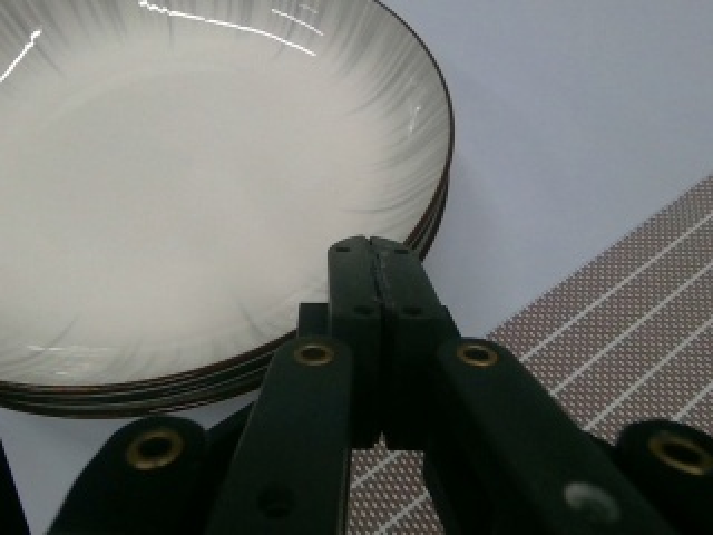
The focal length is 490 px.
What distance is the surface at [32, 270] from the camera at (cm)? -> 16.1 cm.
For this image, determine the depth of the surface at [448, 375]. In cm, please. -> 6.7 cm.
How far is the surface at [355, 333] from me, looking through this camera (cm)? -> 7.9 cm.
